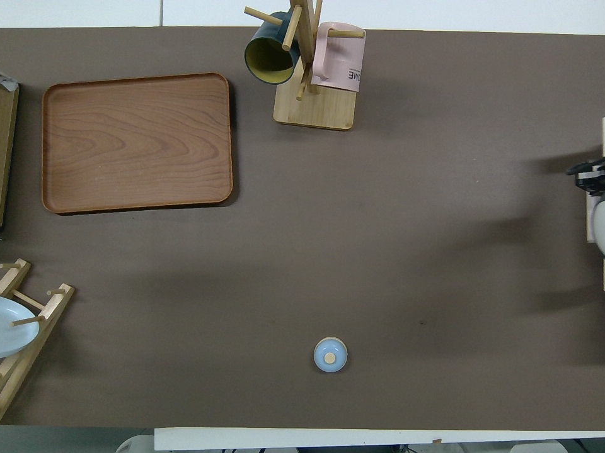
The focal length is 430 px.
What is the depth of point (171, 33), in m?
0.881
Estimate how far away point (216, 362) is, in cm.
83.2
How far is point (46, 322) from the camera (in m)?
0.803
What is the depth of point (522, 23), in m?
0.892
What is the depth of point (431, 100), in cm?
87.8
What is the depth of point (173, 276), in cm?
84.2
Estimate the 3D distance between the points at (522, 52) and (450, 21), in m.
0.162
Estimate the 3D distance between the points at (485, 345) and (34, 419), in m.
0.875
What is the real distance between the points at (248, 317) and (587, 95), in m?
0.822
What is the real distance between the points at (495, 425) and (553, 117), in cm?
62.1
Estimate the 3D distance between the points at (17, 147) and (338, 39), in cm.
69.1
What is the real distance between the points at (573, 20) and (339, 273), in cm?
71.3
